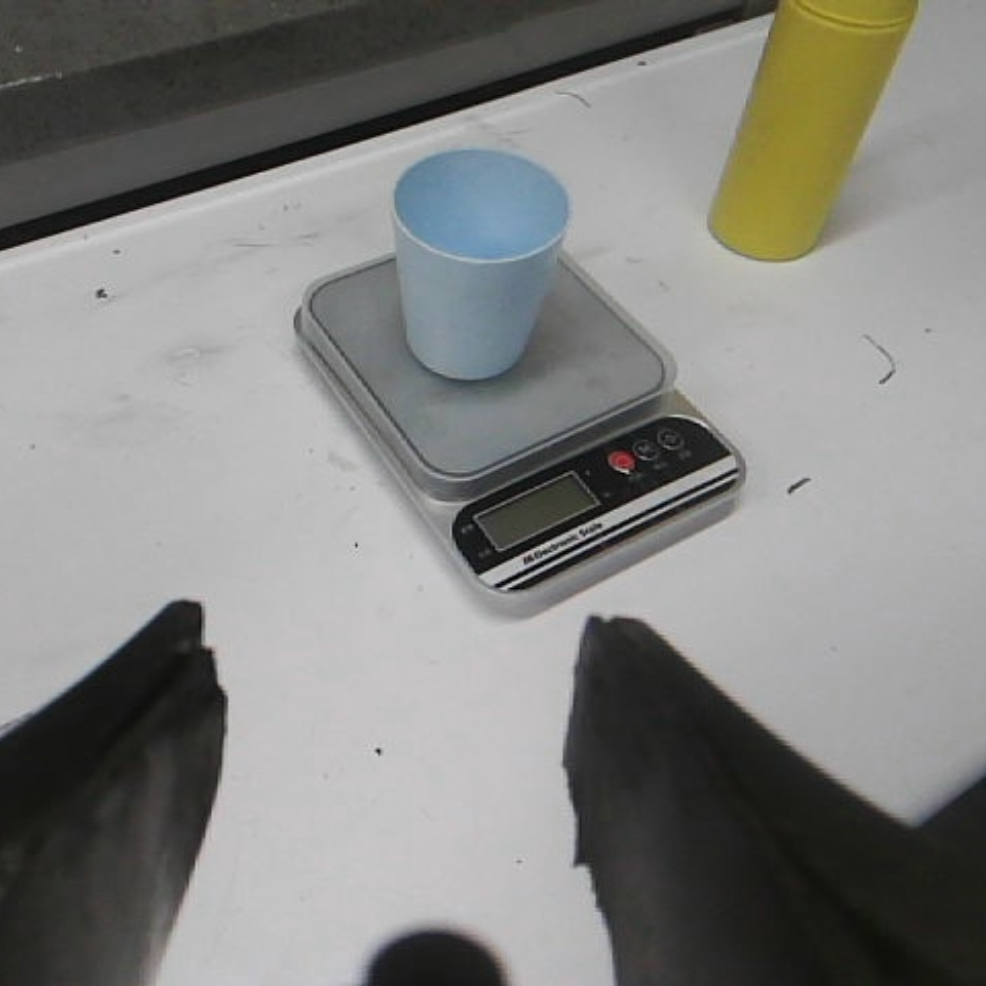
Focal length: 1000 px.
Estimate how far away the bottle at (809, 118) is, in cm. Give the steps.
Actual span ≈ 6.1 cm
Endpoints: (750, 93), (859, 140)
Span in pixels = sqrt((859 - 750)^2 + (140 - 93)^2) = 119 px
Distance = focal length * actual span / span in pixels = 1000 * 6.1 / 119 = 51.3 cm
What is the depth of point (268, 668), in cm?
41.3
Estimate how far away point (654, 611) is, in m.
0.437
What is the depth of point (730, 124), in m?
0.686
